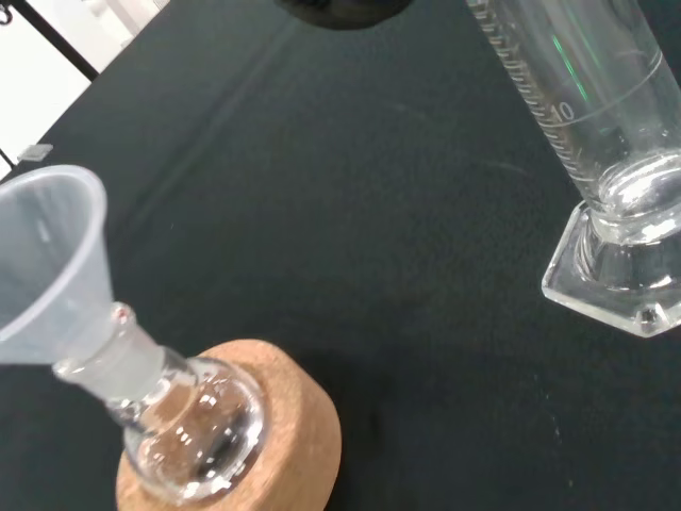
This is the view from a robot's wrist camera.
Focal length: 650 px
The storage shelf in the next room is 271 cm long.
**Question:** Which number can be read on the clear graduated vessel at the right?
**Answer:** 10

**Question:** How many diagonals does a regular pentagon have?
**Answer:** A regular pentagon has five diagonals.

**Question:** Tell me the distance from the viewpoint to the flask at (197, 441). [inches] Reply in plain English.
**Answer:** From where the picture was taken, the flask at (197, 441) is about 8.4 inches away.

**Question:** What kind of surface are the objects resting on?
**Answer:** They are resting on a flat, black tabletop.

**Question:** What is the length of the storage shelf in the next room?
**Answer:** 271 cm

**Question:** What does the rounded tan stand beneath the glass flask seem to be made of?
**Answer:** Cork

